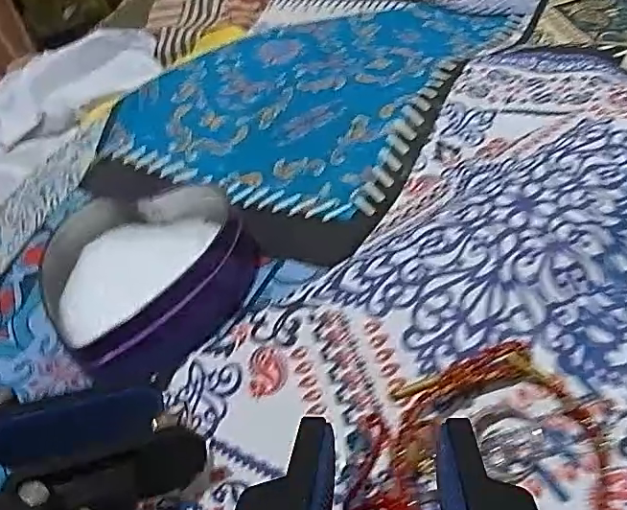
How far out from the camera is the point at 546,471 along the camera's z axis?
133 mm

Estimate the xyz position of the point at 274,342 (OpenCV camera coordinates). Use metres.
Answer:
(-0.013, 0.028, 0.187)

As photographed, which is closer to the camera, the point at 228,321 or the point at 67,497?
the point at 67,497

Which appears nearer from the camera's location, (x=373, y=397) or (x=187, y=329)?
(x=373, y=397)

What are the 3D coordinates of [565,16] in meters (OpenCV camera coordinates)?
(0.181, -0.180, 0.385)

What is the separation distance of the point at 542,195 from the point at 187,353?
6.06 inches

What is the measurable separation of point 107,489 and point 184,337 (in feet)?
0.378

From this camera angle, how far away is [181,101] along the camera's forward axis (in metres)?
0.368

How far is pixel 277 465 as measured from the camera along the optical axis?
0.518ft

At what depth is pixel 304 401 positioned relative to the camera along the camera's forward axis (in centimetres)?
17.1

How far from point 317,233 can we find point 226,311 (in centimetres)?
5.6

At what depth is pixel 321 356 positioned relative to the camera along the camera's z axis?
0.179 m

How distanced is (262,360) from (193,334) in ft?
0.223

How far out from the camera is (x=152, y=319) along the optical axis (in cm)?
22.8

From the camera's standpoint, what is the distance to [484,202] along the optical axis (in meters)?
0.195

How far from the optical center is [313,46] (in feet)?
1.283

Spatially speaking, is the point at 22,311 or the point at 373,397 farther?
the point at 22,311
